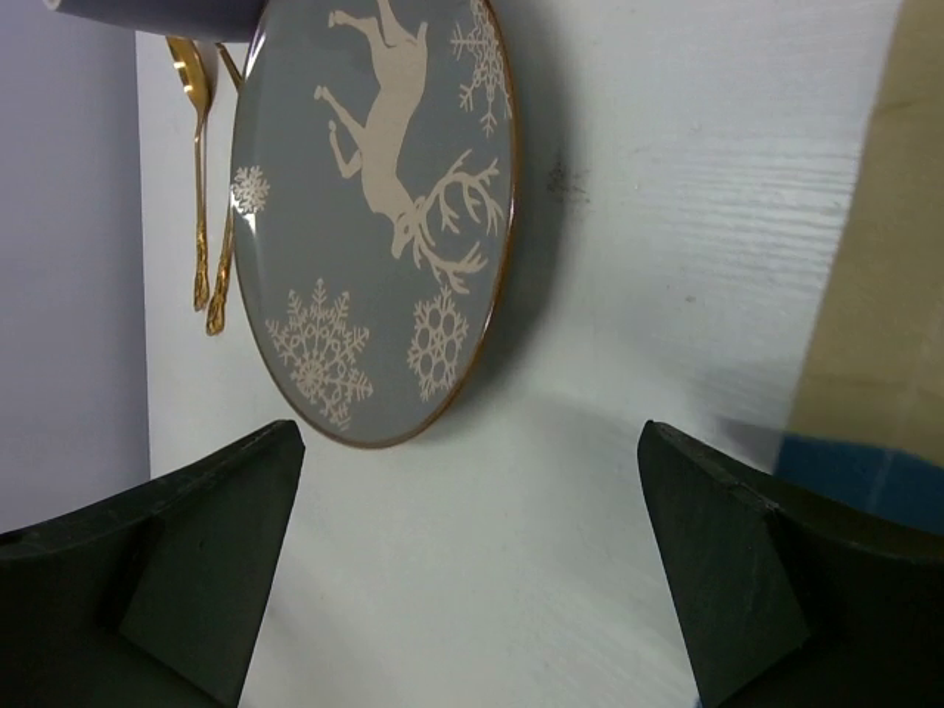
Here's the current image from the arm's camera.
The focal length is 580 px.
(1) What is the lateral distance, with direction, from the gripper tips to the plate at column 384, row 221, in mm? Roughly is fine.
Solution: 36 mm to the left
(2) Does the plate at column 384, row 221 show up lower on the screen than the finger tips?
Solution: No
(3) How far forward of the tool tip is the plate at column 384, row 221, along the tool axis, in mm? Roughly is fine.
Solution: Approx. 123 mm
